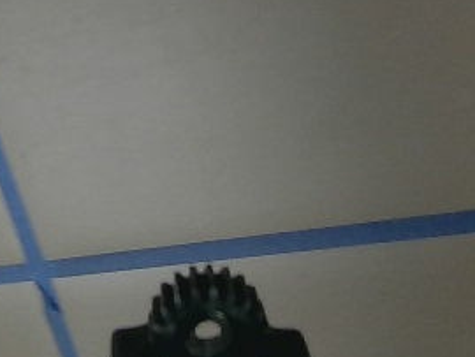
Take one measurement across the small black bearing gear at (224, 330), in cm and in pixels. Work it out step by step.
Real span ≈ 2.2 cm
Edges: (151, 338), (266, 326)
Span in pixels = √((266 - 151)² + (338 - 326)²) = 116 px
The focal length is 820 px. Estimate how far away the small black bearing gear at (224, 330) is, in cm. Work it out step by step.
Distance from the camera = focal length × real span / span in pixels = 820 × 2.2 / 116 = 15.6 cm
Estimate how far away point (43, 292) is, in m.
0.407
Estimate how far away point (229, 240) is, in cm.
36.3
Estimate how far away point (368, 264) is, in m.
0.345
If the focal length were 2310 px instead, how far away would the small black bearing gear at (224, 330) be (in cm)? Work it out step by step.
Distance from the camera = focal length × real span / span in pixels = 2310 × 2.2 / 116 = 43.8 cm
